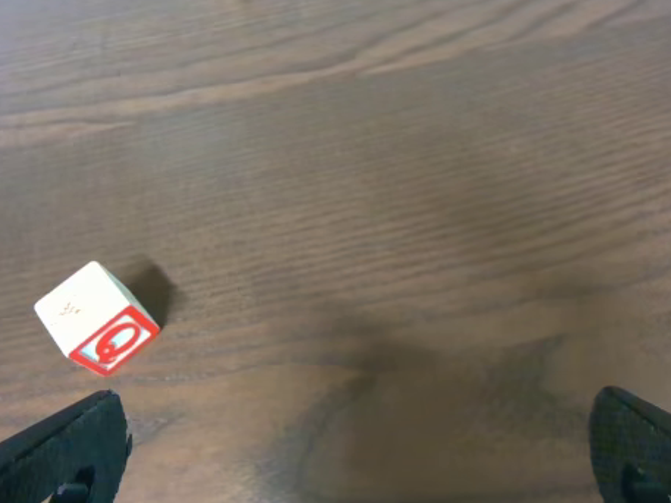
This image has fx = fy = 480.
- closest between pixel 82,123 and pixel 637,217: pixel 637,217
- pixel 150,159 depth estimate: 27.1 cm
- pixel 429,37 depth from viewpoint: 29.7 cm
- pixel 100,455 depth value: 9.1 cm
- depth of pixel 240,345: 20.7 cm
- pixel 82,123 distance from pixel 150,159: 6.0 cm
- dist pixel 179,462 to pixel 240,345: 5.0 cm
